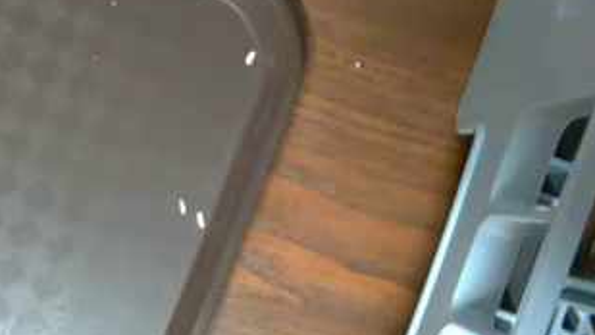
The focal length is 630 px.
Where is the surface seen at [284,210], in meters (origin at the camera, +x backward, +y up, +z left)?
(-0.278, -0.019, 0.007)

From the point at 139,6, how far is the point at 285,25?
6.5 centimetres

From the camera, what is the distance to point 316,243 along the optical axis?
0.279 m

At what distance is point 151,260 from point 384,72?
13.3cm

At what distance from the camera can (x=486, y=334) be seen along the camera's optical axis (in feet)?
0.687

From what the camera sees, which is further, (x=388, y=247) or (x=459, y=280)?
(x=388, y=247)

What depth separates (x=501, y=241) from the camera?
0.731 ft

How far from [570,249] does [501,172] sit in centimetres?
4.7

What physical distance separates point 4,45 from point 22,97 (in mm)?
25

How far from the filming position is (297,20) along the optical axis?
284mm

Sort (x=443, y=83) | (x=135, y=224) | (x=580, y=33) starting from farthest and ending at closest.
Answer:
(x=443, y=83) → (x=135, y=224) → (x=580, y=33)

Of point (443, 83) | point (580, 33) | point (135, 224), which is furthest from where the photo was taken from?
point (443, 83)

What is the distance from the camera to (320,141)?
0.924ft

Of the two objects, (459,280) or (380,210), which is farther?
(380,210)

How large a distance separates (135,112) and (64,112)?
3.2cm

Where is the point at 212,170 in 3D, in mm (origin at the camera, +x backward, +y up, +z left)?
(-274, -1, 38)

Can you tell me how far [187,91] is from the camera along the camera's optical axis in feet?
0.900

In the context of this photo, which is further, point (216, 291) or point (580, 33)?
point (216, 291)

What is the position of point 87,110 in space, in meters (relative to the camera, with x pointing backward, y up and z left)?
(-0.268, 0.025, 0.093)

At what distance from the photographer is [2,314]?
0.257 m

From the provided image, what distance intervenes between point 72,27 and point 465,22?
0.175 metres

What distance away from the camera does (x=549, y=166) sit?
22.6cm

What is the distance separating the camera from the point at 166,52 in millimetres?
274
